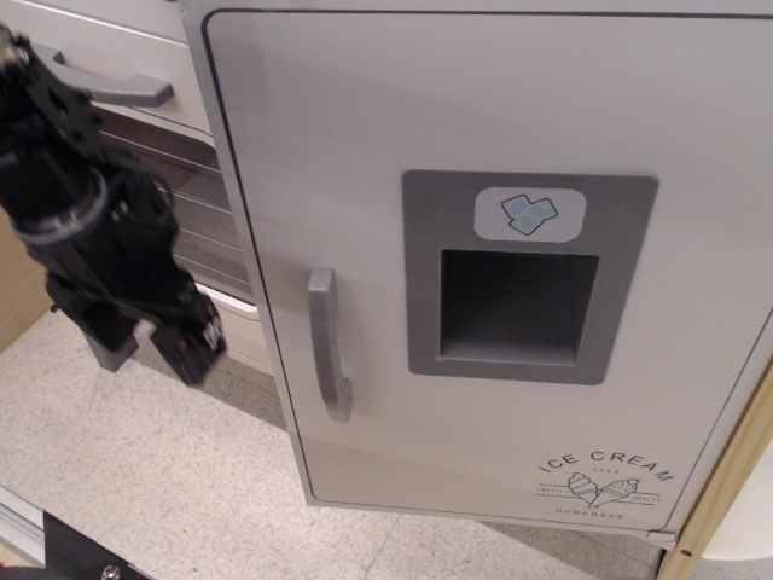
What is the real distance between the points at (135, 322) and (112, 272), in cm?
8.6
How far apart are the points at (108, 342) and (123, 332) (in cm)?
1.1
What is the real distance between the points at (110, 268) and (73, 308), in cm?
5.6
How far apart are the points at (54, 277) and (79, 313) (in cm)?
2.0
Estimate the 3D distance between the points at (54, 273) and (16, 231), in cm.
6.7
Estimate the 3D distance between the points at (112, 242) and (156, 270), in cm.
2.4
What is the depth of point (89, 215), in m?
0.283
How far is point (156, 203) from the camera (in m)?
0.321
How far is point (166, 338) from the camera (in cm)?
31.9
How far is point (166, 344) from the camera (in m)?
0.323
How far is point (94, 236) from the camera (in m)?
0.295
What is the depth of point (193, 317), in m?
0.314
